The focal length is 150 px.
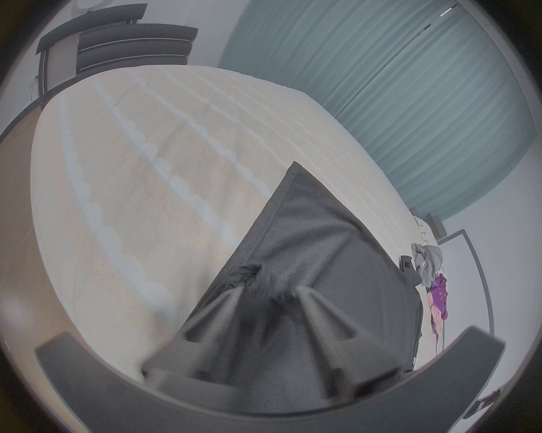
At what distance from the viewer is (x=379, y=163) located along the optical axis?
1216 mm

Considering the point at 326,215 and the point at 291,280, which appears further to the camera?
the point at 326,215

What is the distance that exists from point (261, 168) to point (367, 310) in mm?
261

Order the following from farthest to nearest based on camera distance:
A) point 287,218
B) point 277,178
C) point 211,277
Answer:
point 277,178 → point 287,218 → point 211,277

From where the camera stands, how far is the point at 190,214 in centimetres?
12.0

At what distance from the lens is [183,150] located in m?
0.142

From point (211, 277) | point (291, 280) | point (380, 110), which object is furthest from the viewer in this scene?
point (380, 110)

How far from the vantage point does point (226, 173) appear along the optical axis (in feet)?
0.527

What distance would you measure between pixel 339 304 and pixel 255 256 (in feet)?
0.388

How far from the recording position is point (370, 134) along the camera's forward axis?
1.105m

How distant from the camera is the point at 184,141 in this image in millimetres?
148

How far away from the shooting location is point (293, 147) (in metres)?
0.279

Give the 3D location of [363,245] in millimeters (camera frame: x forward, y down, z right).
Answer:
(237, 52, 168)

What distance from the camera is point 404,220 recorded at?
2.059 feet

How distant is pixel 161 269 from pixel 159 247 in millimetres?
17

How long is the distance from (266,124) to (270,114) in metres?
0.074

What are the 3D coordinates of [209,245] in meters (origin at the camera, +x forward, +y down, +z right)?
(0.117, 0.025, -0.051)

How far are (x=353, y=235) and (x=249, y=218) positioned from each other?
0.607 ft

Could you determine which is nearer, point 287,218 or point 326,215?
point 287,218

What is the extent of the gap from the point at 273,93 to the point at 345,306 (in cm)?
66.9

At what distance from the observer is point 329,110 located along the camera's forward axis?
1167 mm

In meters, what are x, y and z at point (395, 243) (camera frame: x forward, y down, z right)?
(0.370, 0.083, 0.393)

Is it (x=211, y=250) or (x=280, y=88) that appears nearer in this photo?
(x=211, y=250)
